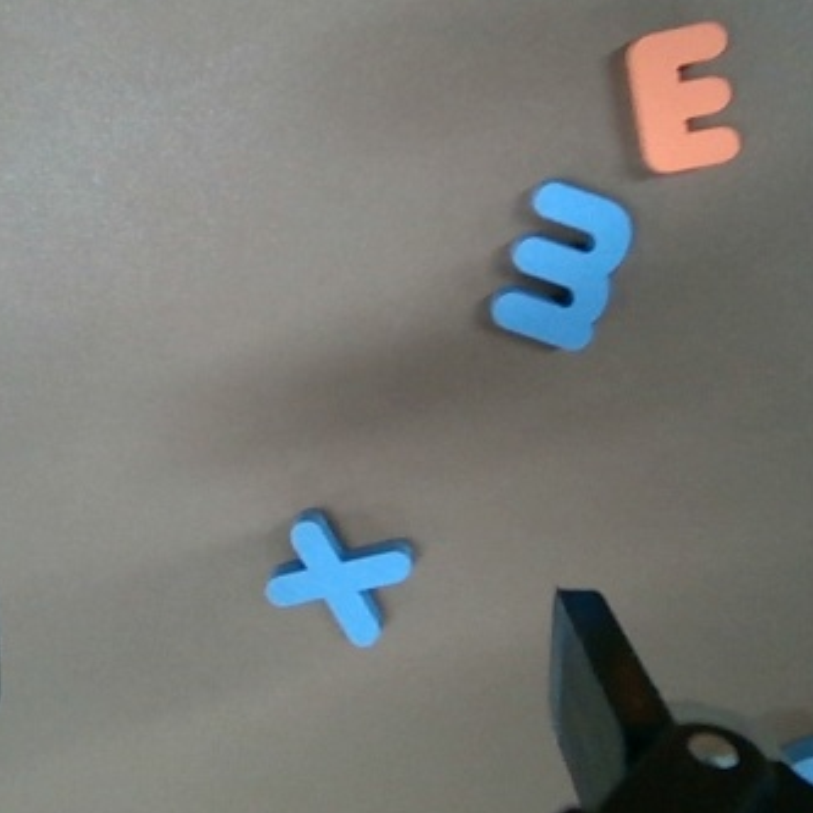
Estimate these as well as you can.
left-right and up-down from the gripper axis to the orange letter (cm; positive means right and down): (9, -10)
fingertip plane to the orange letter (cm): 6
